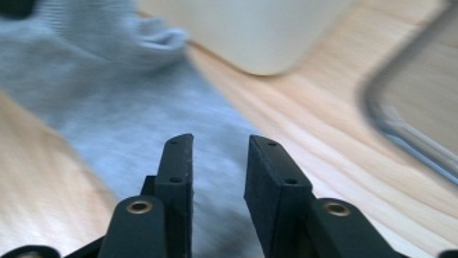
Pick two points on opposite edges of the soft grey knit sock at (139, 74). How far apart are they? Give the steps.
Real size ≈ 8.3 cm
Endpoints: (72, 147), (181, 31)
Apparent size = √((181 - 72)² + (147 - 31)²) = 159 px
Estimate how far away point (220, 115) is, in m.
0.160
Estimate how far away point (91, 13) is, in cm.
11.1
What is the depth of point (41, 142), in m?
0.158
